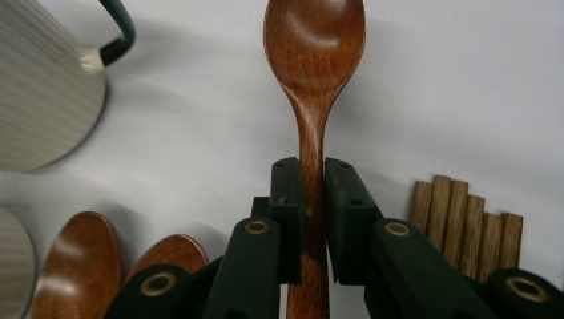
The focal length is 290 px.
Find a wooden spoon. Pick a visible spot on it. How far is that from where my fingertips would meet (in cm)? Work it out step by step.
Where the fingertips would meet: at (304, 176), depth ≈ 11.2 cm
Wooden spoon: at (178, 251), depth ≈ 11.5 cm
Ahead = object depth − fingertip depth = 11.5 − 11.2 = 0.3 cm
Right of the fingertips ≈ -5.0 cm
Down from the fingertips ≈ 3.1 cm
Distance = √(ahead² + right² + down²) = √(0.3² + (-5.0)² + 3.1²) = 5.9 cm
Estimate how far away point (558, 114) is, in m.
0.136
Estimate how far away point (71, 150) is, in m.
0.160
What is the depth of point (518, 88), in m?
0.142
